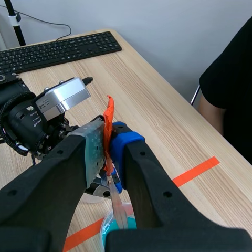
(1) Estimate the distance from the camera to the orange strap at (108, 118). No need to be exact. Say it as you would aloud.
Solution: One hundred twenty-one millimetres
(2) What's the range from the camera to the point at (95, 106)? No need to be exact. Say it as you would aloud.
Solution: Five hundred seventy-eight millimetres
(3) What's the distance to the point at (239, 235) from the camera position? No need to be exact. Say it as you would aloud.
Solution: Forty-six millimetres
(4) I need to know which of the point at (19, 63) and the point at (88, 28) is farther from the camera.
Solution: The point at (88, 28)
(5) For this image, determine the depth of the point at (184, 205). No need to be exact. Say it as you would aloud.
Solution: Sixty-two millimetres
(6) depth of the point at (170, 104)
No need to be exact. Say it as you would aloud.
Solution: Six hundred two millimetres
